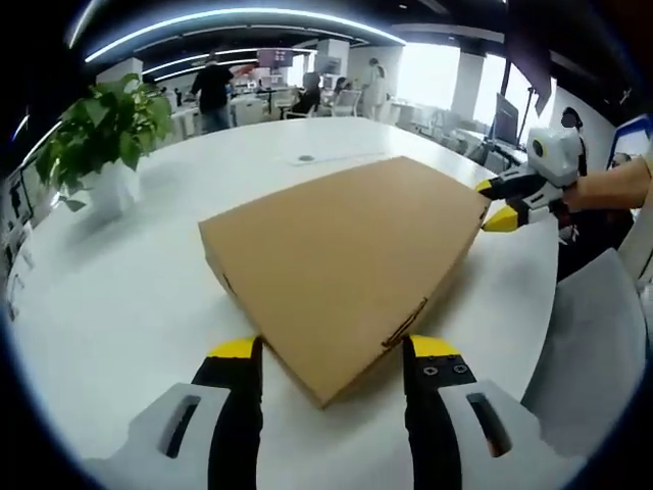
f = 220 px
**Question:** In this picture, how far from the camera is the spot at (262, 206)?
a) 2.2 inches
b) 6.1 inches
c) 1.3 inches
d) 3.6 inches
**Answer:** b)

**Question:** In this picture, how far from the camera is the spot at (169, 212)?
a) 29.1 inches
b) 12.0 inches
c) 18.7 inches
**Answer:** b)

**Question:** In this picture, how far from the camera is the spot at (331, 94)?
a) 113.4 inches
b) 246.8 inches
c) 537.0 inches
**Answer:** a)

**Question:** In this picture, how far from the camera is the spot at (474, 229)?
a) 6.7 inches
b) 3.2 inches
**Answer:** a)

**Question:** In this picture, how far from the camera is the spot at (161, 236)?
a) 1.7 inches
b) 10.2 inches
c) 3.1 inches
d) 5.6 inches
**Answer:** b)

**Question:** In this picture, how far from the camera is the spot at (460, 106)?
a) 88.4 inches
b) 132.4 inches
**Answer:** b)

